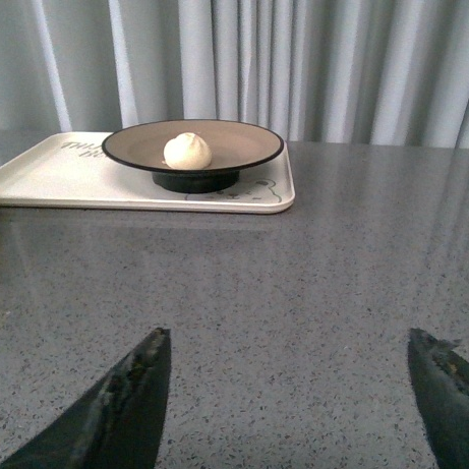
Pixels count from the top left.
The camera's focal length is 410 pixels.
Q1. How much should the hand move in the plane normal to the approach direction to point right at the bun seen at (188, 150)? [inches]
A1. Shift 3.2 in left and 2.7 in down.

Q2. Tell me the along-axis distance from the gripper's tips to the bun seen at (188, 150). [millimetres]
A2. The bun seen at (188, 150): 399 mm.

